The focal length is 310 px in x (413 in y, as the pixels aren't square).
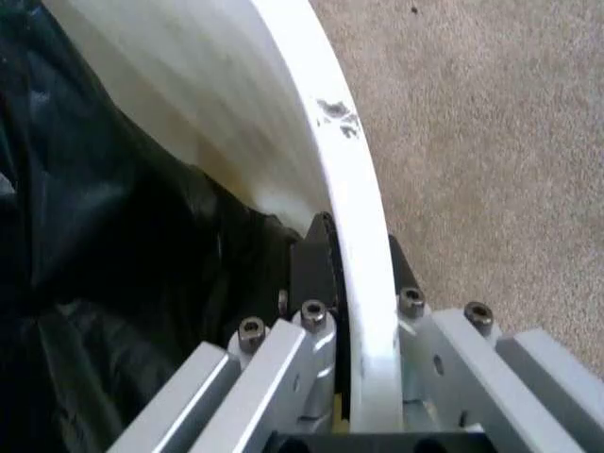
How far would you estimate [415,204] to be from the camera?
0.348 metres

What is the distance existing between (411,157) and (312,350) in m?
0.316

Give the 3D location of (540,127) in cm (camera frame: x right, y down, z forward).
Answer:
(26.9, -8.4, 33.4)

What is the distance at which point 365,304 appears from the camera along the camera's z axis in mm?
89

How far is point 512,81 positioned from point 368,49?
6.67 inches

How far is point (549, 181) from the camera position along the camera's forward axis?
32.3 cm

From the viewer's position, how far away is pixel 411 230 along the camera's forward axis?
344mm

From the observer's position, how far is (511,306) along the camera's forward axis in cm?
31.1

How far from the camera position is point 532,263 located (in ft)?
1.027

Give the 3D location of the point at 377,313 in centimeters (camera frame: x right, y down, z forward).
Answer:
(2.3, 1.9, 8.9)

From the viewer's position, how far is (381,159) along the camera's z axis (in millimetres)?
365

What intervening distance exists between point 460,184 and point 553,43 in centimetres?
16.4

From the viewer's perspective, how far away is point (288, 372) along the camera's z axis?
0.233 ft

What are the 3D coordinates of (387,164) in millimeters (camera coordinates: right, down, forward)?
(106, -57, 362)

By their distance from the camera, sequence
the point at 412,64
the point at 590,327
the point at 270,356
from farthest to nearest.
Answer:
1. the point at 412,64
2. the point at 590,327
3. the point at 270,356

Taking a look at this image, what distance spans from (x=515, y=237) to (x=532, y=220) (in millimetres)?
22

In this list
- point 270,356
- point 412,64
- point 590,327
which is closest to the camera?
point 270,356

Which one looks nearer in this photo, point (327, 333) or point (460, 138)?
point (327, 333)

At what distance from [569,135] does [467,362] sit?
37.7 centimetres

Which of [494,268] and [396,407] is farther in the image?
[494,268]

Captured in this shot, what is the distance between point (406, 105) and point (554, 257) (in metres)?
0.198

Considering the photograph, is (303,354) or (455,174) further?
(455,174)

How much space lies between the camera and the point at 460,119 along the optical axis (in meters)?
0.353
